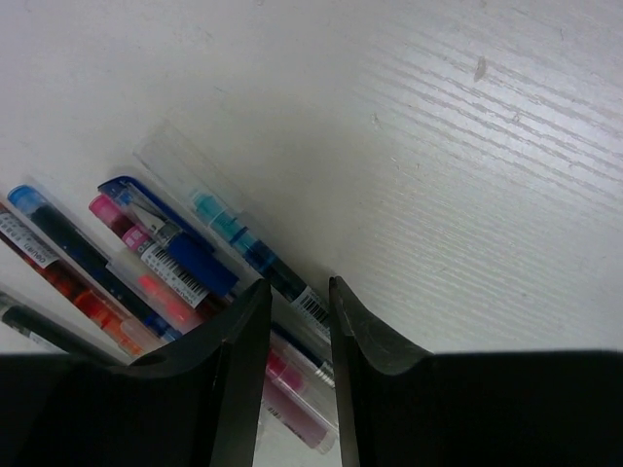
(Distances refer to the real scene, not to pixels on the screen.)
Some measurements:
Q1. Measure the point at column 475, row 100 to the point at column 305, row 273, straight line.
A1. Going straight from the point at column 475, row 100 to the point at column 305, row 273 covers 8.7 centimeters.

Q2. How far are the point at column 443, row 186 and the point at column 442, row 177 from each other?
A2. Measured in 3D, the distance from the point at column 443, row 186 to the point at column 442, row 177 is 0.3 centimeters.

Q3. At what distance from the camera does the point at column 442, row 177 appear?
A3. Measured from the camera, the point at column 442, row 177 is 13.7 centimeters away.

